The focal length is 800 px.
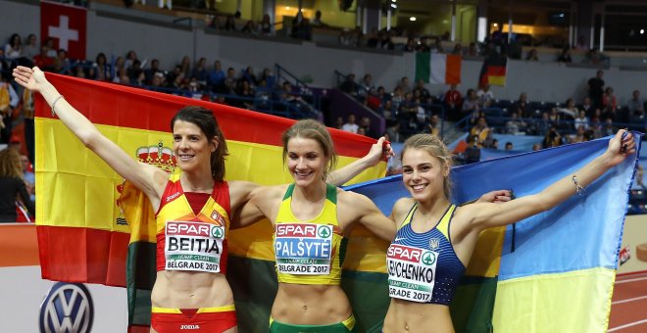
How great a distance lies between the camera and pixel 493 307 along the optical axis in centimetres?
468

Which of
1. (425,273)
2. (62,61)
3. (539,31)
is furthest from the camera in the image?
(539,31)

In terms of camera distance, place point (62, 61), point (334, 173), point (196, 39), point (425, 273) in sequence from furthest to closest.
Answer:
point (196, 39) → point (62, 61) → point (334, 173) → point (425, 273)

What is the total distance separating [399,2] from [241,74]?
10171 mm

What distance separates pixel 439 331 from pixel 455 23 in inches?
995

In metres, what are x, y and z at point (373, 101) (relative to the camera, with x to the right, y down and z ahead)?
(1.29, -1.70, 20.91)

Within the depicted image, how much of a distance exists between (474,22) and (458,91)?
607cm

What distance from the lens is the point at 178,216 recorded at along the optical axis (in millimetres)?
4402

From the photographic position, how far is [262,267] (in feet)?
16.5

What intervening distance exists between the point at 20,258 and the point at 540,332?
11.5ft

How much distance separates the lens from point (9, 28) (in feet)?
50.3

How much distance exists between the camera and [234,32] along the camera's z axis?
20094mm

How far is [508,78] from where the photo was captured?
83.2ft

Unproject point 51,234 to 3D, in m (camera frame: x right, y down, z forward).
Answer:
(-1.65, 0.41, 4.87)

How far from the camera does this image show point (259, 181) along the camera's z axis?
205 inches

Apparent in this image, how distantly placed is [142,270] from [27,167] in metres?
6.64

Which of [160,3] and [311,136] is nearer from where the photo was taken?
[311,136]

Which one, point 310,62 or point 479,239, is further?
point 310,62

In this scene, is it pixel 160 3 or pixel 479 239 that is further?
pixel 160 3

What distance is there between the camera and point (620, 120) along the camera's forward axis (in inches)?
959

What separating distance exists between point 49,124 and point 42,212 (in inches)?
20.9

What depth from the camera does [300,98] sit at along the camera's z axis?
18766mm

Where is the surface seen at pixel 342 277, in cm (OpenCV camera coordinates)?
(12, 68, 493)
